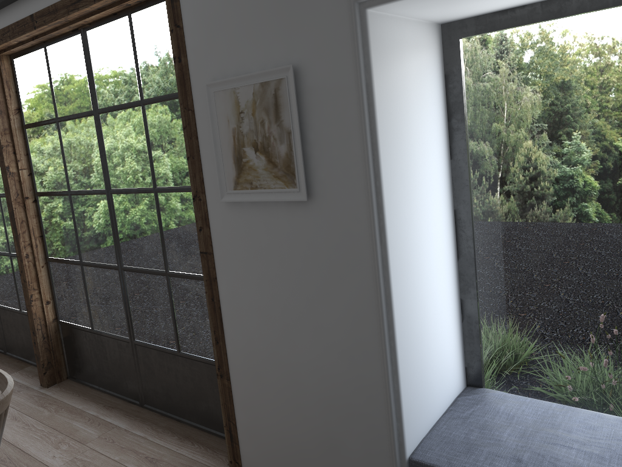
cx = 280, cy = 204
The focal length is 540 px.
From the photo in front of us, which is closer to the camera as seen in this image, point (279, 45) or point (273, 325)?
point (279, 45)

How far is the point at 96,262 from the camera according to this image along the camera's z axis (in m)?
3.16

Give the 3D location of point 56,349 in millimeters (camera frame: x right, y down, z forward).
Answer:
(-1491, 964, 3582)

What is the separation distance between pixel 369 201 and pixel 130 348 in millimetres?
1934

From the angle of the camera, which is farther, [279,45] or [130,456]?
[130,456]

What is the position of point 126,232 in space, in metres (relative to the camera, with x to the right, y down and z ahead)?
(-0.83, 0.15, 2.91)

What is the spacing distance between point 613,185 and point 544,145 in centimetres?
26

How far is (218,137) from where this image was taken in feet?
6.94

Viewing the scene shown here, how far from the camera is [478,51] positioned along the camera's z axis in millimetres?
2034

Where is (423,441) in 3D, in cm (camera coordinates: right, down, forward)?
(52, 85, 194)

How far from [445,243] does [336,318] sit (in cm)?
56

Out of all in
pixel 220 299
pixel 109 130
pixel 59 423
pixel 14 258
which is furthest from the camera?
pixel 14 258

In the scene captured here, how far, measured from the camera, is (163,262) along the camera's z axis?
9.02ft

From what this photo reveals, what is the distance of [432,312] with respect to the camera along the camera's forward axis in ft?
6.67

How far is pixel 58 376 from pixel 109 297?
900 millimetres

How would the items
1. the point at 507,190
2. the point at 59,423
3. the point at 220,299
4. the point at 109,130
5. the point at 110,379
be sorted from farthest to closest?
the point at 110,379 > the point at 59,423 > the point at 109,130 > the point at 220,299 > the point at 507,190

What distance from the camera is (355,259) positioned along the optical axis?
1.83 metres

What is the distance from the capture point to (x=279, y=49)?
6.16 ft

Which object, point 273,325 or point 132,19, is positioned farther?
point 132,19

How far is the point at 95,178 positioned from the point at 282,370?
1582 mm

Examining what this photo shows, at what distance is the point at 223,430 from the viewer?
268 cm

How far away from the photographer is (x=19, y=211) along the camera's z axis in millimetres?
3411

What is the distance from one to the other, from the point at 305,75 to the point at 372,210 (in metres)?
0.51
